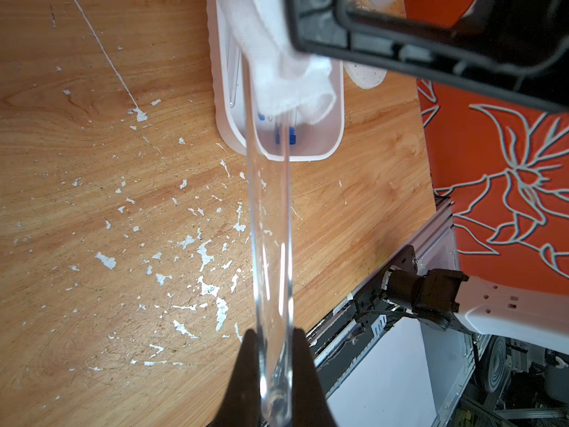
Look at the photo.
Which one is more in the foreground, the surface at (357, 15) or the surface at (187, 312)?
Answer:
surface at (357, 15)
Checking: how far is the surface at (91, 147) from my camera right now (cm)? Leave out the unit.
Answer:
22.0
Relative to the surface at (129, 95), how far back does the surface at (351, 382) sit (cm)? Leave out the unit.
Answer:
22.4
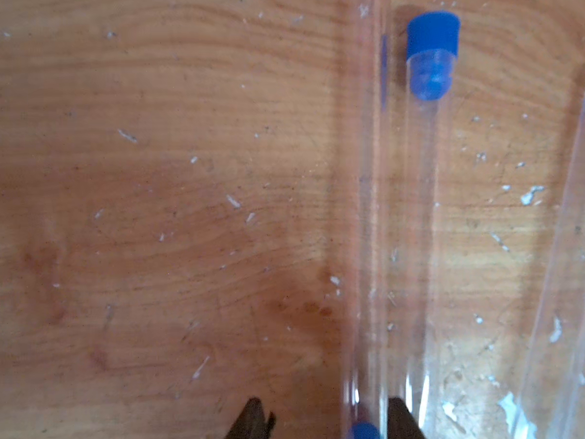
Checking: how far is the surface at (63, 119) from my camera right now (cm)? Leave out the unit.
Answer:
11.6
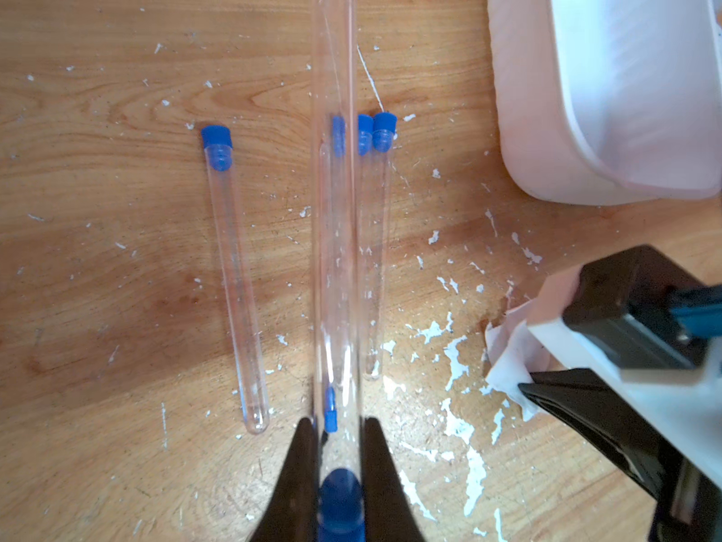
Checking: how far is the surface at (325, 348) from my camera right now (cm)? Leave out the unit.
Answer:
18.3
